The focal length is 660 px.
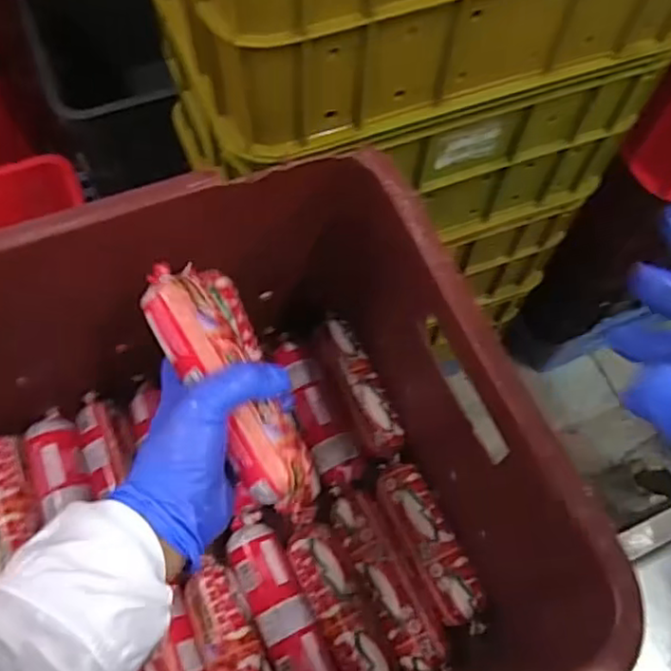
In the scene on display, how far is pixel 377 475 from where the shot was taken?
55.5 centimetres

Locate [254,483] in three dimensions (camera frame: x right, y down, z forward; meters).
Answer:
(-0.045, 0.083, 0.370)

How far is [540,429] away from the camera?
13.88 inches

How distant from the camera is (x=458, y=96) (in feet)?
1.95

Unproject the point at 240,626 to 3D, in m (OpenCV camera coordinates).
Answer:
(-0.070, 0.214, 0.482)

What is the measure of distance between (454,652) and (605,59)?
55.5 centimetres

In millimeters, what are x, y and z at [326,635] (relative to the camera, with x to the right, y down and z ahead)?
(-7, 222, 486)

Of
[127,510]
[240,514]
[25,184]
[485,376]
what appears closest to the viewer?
[127,510]

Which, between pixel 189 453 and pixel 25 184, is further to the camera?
pixel 25 184

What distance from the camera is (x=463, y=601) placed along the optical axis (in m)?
0.49

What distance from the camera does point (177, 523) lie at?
1.113 feet

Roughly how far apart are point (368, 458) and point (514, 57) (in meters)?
0.38

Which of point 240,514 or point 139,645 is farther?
point 240,514

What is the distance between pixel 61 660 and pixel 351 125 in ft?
1.47

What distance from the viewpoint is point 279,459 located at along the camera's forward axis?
370 millimetres

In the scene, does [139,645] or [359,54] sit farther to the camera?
[359,54]

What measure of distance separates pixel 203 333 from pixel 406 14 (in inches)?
11.54

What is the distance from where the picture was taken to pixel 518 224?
858 millimetres

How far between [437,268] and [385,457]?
0.691 ft

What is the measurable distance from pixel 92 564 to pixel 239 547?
0.22m

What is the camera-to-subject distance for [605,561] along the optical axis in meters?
0.32

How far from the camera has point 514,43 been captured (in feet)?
1.86

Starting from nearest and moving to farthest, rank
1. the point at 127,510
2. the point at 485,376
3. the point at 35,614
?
the point at 35,614, the point at 127,510, the point at 485,376
